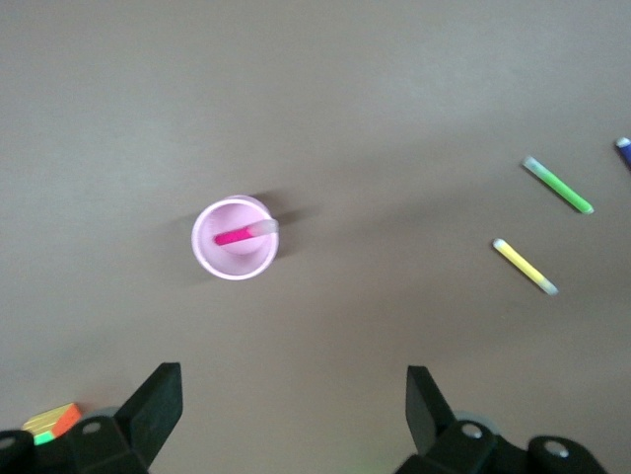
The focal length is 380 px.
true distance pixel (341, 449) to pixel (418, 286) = 287 millimetres
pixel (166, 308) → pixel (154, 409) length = 425 millimetres
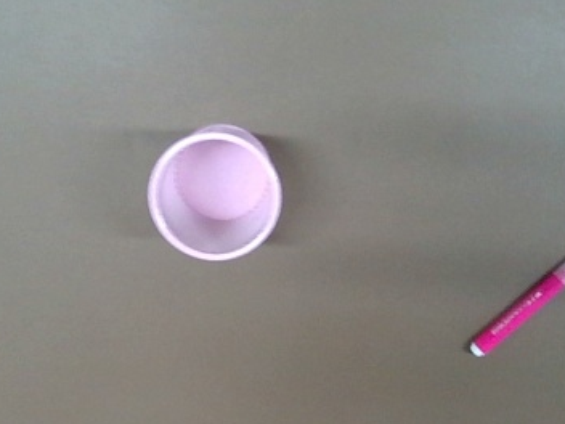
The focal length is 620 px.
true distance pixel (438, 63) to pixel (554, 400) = 335 millimetres
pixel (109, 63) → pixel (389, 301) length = 312 millimetres
